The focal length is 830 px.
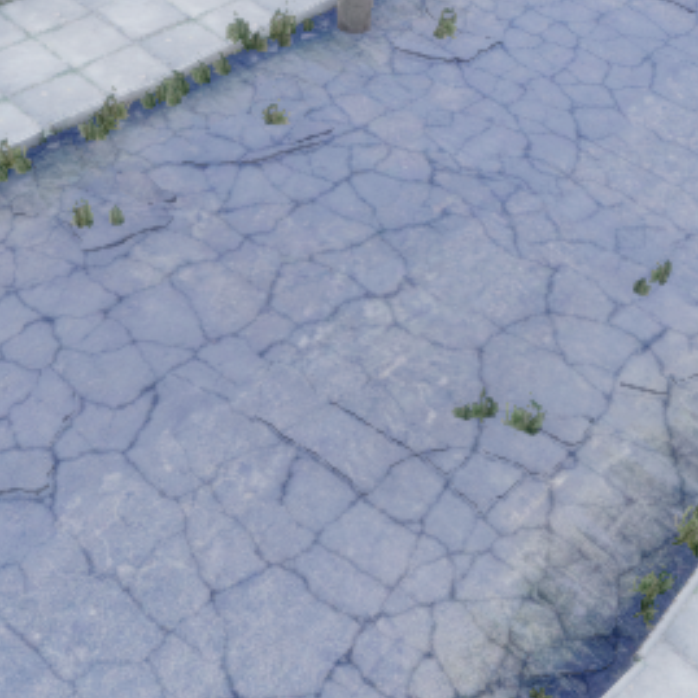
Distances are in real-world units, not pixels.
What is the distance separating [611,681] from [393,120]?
7.56m

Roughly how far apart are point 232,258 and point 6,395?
2815mm

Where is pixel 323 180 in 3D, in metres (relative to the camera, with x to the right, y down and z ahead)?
(-0.30, -2.04, 10.41)

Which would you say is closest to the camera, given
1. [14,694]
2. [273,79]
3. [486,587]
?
[14,694]

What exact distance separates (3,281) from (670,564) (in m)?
7.33

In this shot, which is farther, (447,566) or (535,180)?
(535,180)

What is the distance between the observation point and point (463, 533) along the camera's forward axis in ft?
24.2

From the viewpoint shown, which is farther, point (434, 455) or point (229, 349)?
point (229, 349)

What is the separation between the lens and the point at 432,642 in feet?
22.1

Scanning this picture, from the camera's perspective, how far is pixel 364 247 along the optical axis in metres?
9.68

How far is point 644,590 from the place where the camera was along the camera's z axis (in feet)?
23.1

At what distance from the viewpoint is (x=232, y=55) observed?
1202 centimetres

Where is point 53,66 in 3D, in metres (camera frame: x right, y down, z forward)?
(-3.96, -3.76, 11.65)

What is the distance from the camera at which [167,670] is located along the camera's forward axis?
21.3 ft

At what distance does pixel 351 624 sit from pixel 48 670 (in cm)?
243

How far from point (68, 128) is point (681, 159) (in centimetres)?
792

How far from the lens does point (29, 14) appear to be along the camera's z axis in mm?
12433

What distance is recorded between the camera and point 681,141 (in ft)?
37.0

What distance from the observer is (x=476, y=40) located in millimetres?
12567

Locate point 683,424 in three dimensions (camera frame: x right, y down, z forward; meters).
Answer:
(3.40, 0.78, 8.25)

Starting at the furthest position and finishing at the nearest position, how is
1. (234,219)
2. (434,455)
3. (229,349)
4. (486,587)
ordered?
1. (234,219)
2. (229,349)
3. (434,455)
4. (486,587)

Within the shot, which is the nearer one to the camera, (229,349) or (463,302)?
(229,349)

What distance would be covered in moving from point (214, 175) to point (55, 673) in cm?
611
